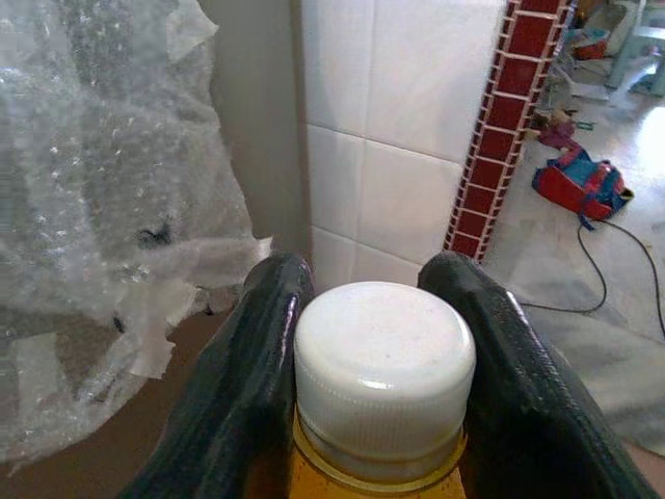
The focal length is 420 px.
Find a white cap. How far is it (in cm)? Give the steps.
Position in the image: (383, 364)
Opposite edges: (296, 382), (471, 382)
Apparent size = 471 - 296 = 175 px
Actual size ≈ 2.6 cm
Depth = focal length · actual size / apparent size = 420 · 2.6 / 175 = 6.2 cm
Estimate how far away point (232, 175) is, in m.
0.449
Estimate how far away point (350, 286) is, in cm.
7.8
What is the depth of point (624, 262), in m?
1.128
